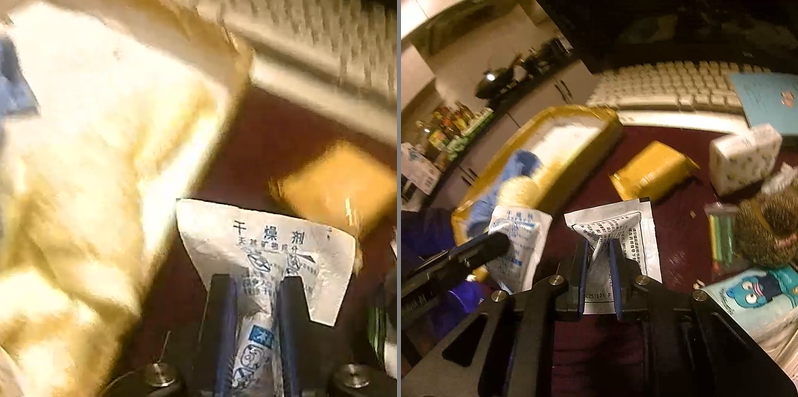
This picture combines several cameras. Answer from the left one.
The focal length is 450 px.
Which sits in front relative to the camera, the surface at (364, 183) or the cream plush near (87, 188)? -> the cream plush near (87, 188)
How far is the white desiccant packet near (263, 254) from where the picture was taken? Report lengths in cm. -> 12.8 cm
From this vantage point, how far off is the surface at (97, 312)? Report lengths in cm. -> 14.0 cm
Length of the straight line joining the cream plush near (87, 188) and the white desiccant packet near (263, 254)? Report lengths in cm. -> 6.5 cm
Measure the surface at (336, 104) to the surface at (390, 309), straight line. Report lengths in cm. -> 21.7 cm
